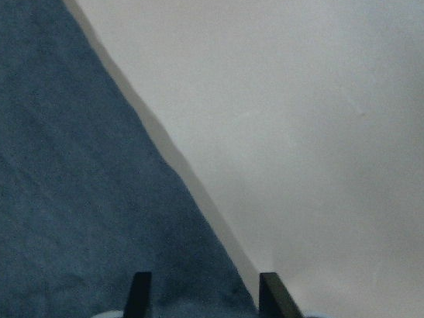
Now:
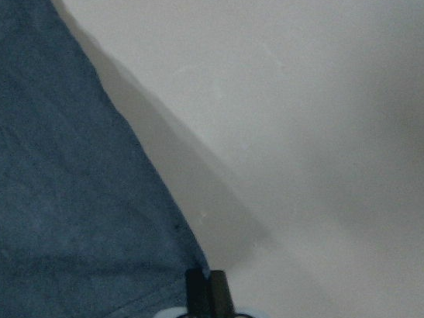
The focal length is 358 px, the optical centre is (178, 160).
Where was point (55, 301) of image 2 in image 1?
out of view
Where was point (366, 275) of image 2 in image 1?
out of view
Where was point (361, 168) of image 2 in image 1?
out of view
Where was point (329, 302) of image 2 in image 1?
out of view
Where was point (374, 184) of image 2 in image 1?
out of view
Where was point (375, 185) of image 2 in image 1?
out of view
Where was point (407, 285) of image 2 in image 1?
out of view
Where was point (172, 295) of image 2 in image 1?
out of view
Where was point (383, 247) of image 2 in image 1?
out of view
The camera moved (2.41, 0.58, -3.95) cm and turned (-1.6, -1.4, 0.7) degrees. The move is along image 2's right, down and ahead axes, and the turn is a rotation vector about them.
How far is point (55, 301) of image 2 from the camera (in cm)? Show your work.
Same point in image 1: out of view, so can't triangulate
Depth by eye ≈ 20.0 cm
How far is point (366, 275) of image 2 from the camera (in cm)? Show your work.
Same point in image 1: out of view, so can't triangulate
Depth by eye ≈ 21.4 cm
